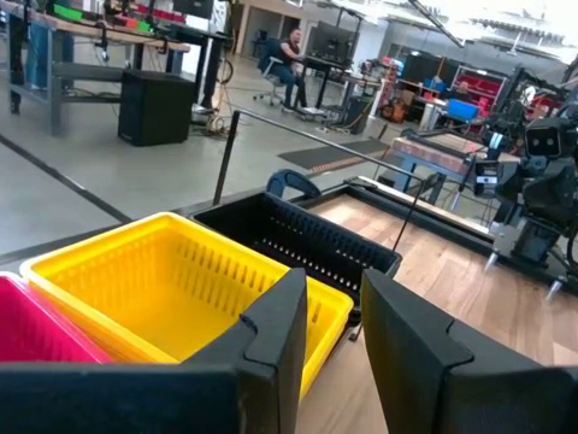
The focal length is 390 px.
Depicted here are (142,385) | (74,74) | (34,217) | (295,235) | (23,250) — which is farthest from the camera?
(74,74)

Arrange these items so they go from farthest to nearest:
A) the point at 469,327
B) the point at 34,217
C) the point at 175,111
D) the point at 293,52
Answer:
the point at 293,52 > the point at 175,111 > the point at 34,217 > the point at 469,327

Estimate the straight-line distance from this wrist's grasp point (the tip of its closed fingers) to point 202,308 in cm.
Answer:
21.2

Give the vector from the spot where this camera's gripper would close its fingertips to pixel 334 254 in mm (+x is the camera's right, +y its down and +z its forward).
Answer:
(29, 16, 267)

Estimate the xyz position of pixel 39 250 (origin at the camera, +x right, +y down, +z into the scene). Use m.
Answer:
(-1.163, 0.155, 1.851)

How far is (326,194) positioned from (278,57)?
4.854 meters

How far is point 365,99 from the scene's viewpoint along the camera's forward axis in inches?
197.90

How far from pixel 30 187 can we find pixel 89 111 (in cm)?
192.1

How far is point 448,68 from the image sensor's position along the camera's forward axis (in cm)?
467.2

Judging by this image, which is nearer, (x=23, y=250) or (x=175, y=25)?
(x=23, y=250)

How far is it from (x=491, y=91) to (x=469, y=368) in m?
5.242

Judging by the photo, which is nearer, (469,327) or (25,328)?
(469,327)

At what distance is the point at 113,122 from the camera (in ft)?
12.789

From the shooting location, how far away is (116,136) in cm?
356.7

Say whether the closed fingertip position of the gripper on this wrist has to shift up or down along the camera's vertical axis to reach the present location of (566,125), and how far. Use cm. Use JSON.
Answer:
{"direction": "up", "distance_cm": 15.1}

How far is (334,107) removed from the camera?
5185 millimetres

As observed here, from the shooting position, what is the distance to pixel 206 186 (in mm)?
3056

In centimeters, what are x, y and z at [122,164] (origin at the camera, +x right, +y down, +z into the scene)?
(-126.9, -39.9, 302.5)

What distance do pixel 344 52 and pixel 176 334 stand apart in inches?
204.42

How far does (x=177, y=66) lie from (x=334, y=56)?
2051mm

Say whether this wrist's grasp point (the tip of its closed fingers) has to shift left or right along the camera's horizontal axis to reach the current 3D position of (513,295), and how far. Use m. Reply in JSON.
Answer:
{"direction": "right", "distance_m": 0.329}

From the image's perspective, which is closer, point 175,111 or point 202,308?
point 202,308

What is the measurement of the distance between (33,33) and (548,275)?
3.825 meters

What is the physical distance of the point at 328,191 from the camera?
0.776m

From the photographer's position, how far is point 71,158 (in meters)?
2.906

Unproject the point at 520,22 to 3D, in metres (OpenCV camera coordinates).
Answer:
(2.541, -2.132, 4.151)

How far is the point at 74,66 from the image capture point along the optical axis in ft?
10.134
